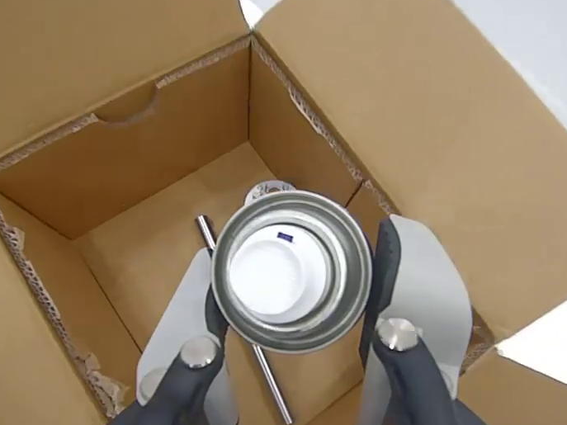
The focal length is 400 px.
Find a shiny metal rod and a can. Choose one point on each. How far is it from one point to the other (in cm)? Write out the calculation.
Shiny metal rod: at (203, 224), depth ≈ 40.9 cm
Can: at (291, 260), depth ≈ 9.2 cm
Gap across the image ≈ 11.2 cm
Depth gap = 40.9 - 9.2 = 31.7 cm
Distance = sqrt(gap across the image^2 + depth gap^2) = sqrt(11.2^2 + 31.7^2) = 33.6 cm
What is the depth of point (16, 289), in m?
0.234
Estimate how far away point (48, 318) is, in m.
0.240
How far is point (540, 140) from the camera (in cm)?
26.4
